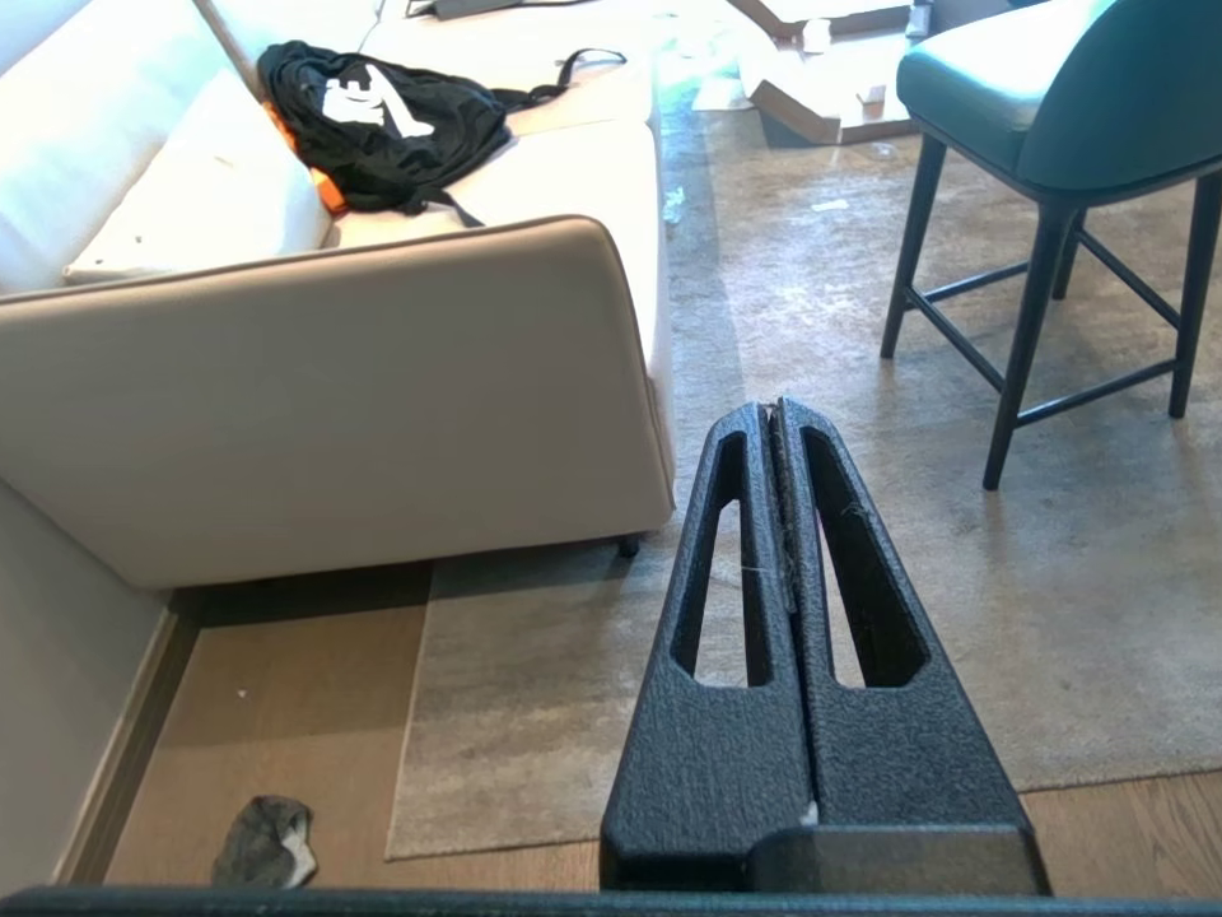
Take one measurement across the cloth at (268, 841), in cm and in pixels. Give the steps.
Physical size ≈ 11.1 cm
Edges: (224, 841), (309, 841)
Apparent size = 309 - 224 = 85 px
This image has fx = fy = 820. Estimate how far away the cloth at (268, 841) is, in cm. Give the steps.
Distance = focal length · physical size / apparent size = 820 · 11.1 / 85 = 107.1 cm
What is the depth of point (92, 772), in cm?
114.9
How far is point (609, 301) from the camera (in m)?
0.908
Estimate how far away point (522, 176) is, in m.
1.415
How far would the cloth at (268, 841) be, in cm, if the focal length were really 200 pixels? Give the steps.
Distance = focal length · physical size / apparent size = 200 · 11.1 / 85 = 26.1 cm
